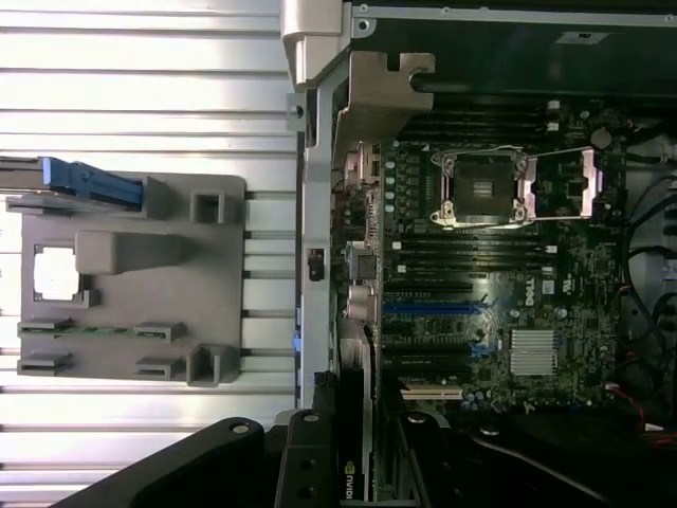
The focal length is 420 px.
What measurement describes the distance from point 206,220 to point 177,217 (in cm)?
4.8

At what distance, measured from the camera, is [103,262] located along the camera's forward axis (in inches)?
10.80

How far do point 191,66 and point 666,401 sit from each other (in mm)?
568

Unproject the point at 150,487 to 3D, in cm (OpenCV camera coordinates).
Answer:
(-3.4, 4.2, 7.5)

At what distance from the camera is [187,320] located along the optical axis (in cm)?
41.9

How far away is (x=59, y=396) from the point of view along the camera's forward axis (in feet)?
1.395

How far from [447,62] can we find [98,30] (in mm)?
345

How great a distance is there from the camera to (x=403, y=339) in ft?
1.339

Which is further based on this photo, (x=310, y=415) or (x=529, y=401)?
(x=529, y=401)

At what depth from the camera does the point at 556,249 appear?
40.6 cm

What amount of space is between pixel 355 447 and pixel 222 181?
0.337m

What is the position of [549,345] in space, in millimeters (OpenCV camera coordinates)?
(208, 85, 406)

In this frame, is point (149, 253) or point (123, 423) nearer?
point (149, 253)

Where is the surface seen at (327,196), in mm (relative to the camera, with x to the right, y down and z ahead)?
(-6, -38, 252)

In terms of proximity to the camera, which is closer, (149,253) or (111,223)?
(149,253)

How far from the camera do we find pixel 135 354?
41.6 centimetres

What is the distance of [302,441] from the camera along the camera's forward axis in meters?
0.094

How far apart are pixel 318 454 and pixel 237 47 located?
0.423m

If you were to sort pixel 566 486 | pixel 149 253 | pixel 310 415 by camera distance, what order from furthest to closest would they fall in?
pixel 149 253, pixel 310 415, pixel 566 486

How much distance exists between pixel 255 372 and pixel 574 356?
12.66 inches

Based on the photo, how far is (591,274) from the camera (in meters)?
0.409

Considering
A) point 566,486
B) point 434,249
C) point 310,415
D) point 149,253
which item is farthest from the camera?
point 434,249

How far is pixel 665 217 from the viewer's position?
0.419m
